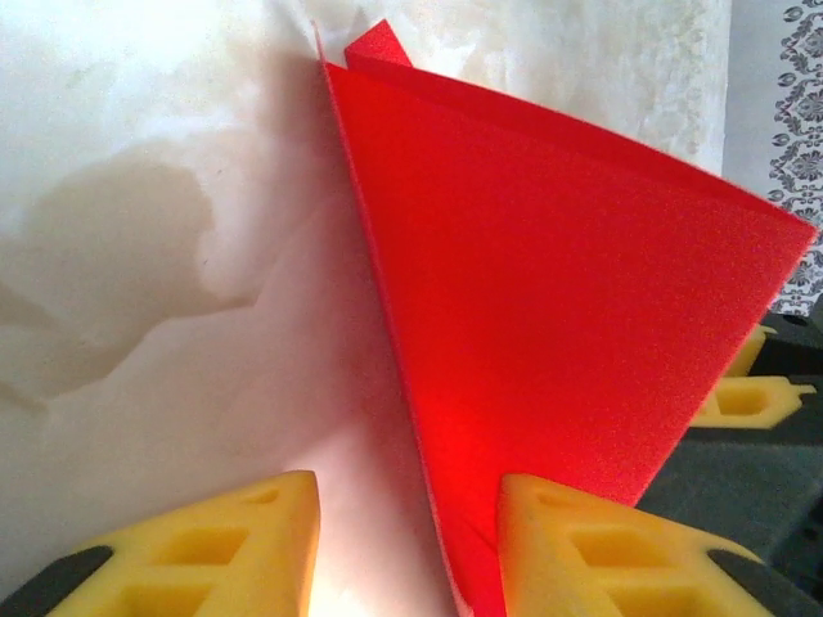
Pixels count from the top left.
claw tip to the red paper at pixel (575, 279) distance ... 50 millimeters
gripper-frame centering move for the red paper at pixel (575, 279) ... right: 28 millimeters; up: 40 millimeters
